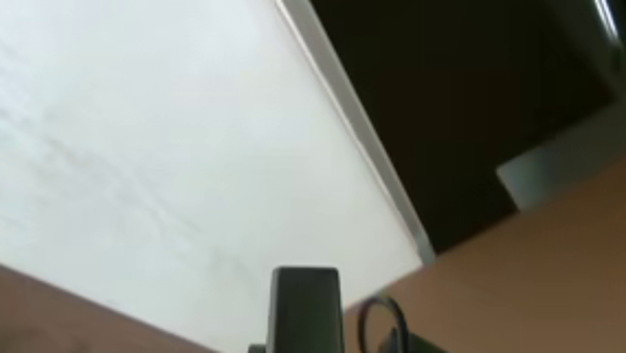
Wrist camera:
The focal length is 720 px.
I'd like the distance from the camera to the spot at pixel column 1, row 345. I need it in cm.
61.9

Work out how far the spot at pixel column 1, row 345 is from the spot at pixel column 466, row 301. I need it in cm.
72.1

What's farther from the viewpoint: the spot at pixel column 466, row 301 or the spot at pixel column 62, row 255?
spot at pixel column 466, row 301

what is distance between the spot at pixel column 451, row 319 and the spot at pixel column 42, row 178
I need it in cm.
70.7

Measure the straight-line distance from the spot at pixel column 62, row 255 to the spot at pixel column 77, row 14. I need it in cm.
31.0

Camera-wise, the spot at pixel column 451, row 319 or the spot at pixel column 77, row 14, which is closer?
spot at pixel column 77, row 14

